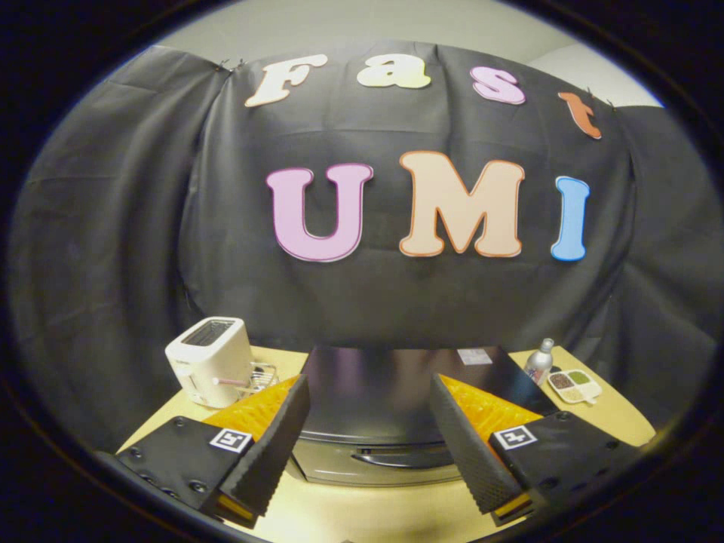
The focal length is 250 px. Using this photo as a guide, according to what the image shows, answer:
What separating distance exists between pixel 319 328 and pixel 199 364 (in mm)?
428

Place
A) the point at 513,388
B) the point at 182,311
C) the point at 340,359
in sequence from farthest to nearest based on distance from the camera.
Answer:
the point at 182,311
the point at 340,359
the point at 513,388

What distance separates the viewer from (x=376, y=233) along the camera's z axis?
0.647 meters

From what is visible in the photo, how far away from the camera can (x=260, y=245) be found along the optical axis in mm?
712

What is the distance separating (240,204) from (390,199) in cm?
46.4

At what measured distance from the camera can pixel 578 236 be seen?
554 mm

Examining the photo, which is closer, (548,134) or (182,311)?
(548,134)

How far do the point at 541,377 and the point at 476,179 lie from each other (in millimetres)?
587

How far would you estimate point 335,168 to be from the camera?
622 mm

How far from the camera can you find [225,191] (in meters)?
0.691

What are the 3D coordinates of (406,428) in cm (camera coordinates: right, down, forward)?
(4.2, 18.2, 19.9)

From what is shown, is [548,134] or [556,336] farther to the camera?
[556,336]

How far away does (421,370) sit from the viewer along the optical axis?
310 millimetres

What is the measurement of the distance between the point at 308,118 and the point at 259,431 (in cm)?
83.0

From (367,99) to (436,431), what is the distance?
87.8cm

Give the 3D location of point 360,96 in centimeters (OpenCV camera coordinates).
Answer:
(-1.7, -62.1, 57.7)

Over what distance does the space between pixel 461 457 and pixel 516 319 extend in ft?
2.420

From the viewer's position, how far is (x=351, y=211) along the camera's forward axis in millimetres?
643

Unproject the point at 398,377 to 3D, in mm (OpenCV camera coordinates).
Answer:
(47, 160, 296)

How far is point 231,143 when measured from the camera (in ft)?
2.157

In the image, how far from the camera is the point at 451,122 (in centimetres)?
55.0

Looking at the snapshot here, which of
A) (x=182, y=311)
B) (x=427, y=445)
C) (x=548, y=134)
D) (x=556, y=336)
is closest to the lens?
(x=427, y=445)

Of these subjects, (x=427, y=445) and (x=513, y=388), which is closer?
(x=427, y=445)
